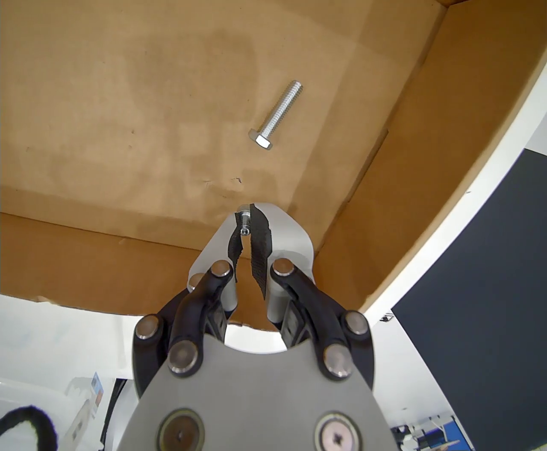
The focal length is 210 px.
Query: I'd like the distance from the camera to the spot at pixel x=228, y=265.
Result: 9.0 centimetres
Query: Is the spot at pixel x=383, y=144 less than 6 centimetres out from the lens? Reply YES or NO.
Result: NO
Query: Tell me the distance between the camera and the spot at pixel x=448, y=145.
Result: 9.1 centimetres
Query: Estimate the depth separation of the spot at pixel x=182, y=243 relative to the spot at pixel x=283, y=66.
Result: 5.5 centimetres
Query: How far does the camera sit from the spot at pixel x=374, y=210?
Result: 13.0 centimetres
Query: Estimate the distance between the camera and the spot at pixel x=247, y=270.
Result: 16.4 centimetres
